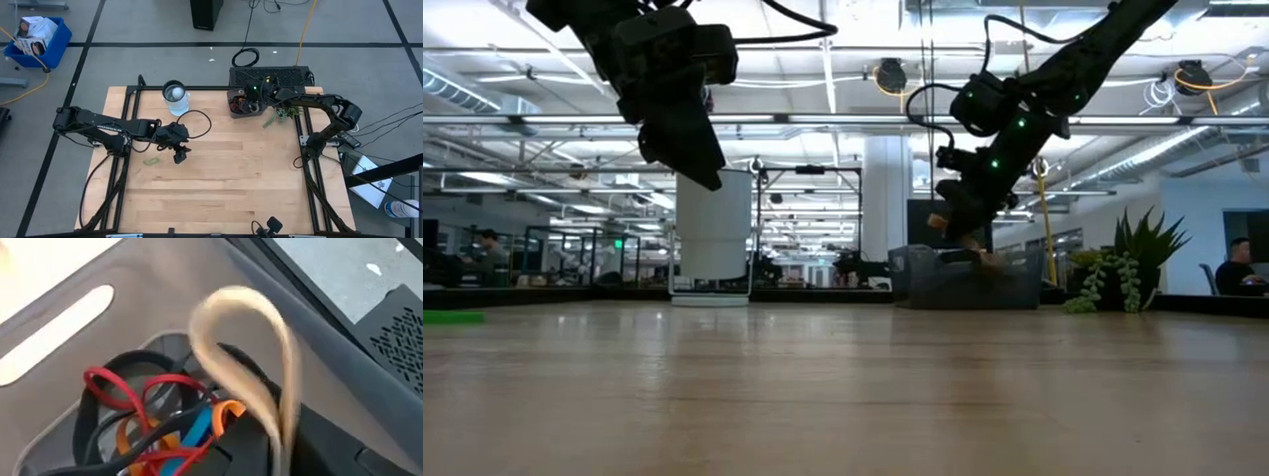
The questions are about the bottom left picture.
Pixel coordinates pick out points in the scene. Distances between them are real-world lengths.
Going straight from the spot at pixel (177, 326) to the spot at pixel (281, 260) covers 7.6 cm.
Of the spot at pixel (177, 326) and the spot at pixel (37, 350), the one nearer the lens is the spot at pixel (37, 350).
The estimated depth of the spot at pixel (138, 402) from the camera is 16.2 cm.
